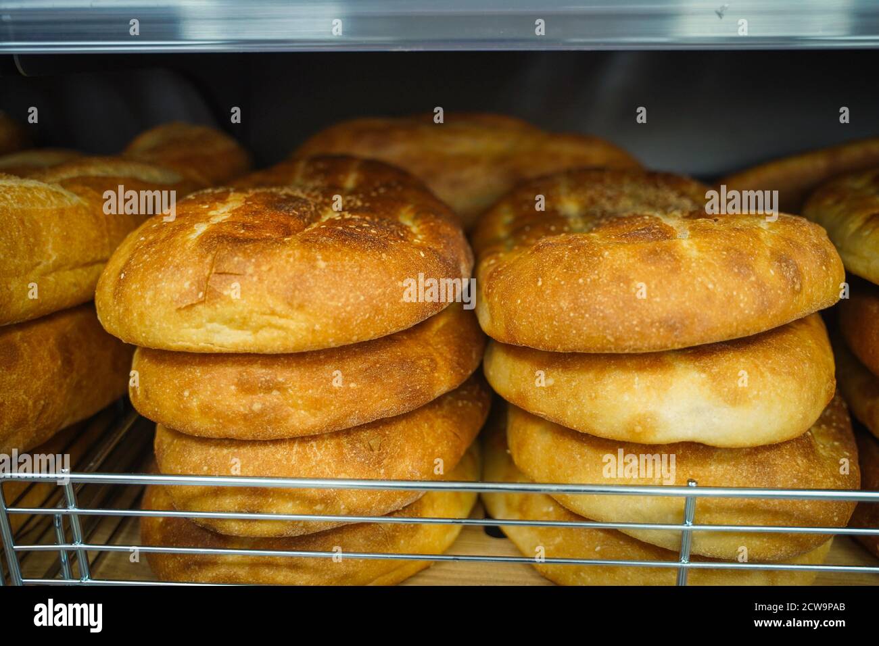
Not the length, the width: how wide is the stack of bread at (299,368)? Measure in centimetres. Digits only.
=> 25.0
